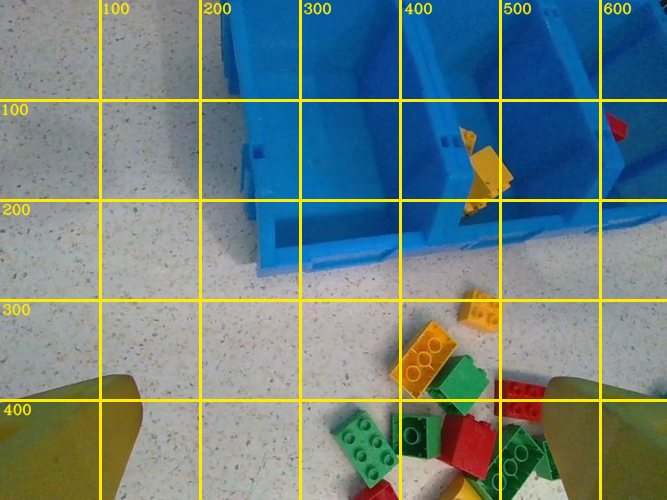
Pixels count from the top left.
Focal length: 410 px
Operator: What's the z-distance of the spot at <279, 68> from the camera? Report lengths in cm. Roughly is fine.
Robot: About 42 cm
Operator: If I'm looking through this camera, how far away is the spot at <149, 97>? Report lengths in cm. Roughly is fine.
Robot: About 38 cm
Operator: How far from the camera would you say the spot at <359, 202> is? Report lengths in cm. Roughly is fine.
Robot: About 40 cm
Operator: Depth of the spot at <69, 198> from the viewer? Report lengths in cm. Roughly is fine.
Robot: About 34 cm
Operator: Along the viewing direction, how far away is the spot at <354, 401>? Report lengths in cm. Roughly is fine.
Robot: About 35 cm
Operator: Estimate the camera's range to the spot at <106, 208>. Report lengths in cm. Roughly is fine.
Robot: About 35 cm
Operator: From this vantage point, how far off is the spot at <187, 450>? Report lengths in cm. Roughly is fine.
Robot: About 31 cm
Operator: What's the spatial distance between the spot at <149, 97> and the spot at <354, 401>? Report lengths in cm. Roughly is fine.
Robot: About 34 cm
